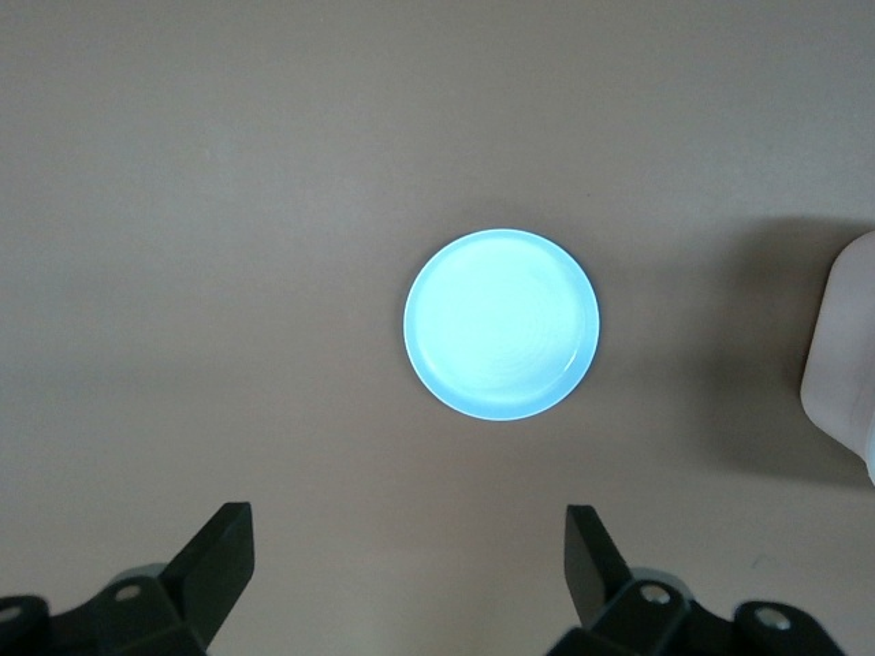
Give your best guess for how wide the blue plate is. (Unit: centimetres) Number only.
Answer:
18.6
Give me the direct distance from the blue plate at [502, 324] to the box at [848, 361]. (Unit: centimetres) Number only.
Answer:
28.9
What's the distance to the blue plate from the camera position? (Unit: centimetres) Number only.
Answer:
51.5
